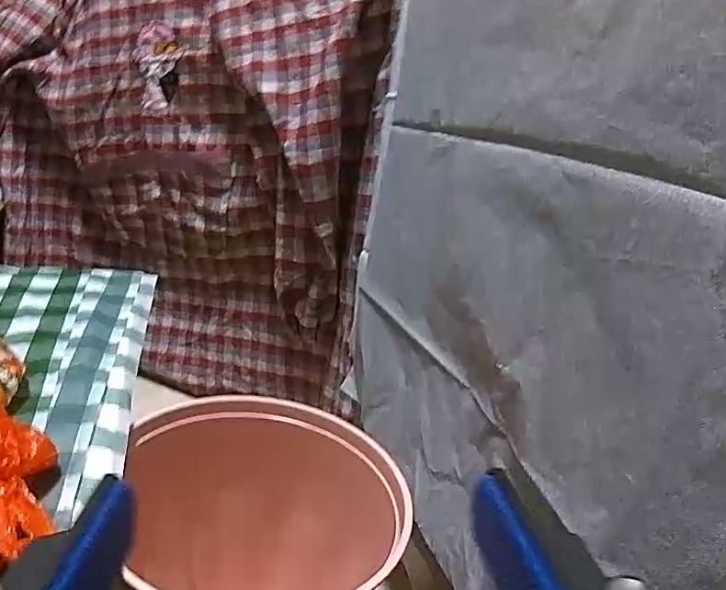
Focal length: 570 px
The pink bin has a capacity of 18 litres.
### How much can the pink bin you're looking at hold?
The pink bin can hold 18 litres.

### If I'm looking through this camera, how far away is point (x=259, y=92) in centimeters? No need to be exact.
Around 68 cm.

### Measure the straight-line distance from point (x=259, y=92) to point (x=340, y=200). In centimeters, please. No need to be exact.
Close to 17 cm.

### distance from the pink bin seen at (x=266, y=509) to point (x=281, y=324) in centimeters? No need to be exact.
Straight line: 38 cm.

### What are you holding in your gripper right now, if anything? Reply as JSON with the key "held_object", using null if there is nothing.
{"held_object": null}

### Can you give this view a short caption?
Pink bin beside checked fabric and a grey cover

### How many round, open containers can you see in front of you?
Just one

